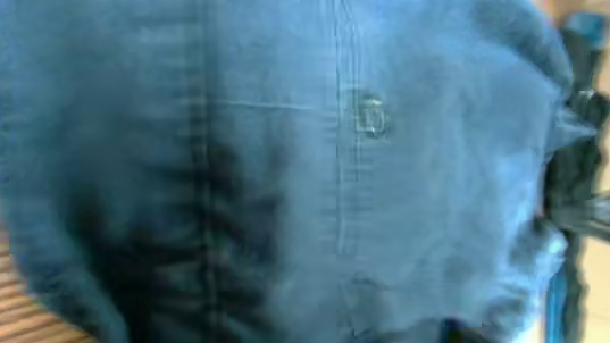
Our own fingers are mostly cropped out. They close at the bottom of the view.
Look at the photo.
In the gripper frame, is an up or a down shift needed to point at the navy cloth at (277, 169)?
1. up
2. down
1

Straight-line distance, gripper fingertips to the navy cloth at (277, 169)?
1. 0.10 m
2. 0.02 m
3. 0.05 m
3

